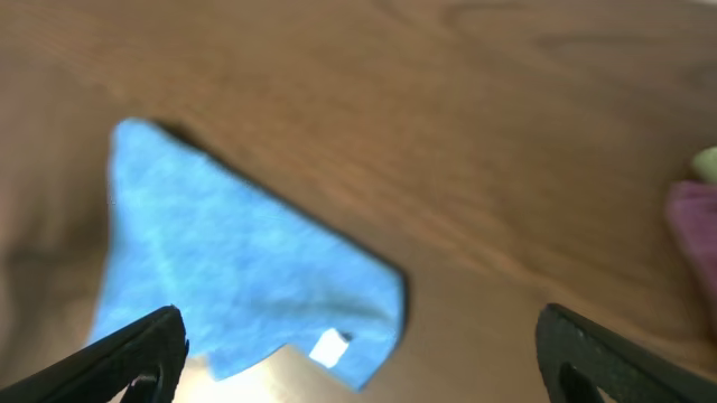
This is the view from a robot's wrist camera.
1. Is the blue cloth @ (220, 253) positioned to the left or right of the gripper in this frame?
left
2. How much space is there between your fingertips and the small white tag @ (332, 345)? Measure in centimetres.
24.4cm
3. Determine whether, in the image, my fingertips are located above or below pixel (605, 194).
below
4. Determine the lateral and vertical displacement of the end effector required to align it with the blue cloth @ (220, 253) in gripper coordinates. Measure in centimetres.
13.4cm left / 12.5cm down
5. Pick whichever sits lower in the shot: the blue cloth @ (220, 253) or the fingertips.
the fingertips
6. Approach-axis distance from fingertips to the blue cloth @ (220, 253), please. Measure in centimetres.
23.0cm
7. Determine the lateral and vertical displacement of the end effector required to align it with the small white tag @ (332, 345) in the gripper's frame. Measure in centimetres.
2.1cm left / 17.8cm down
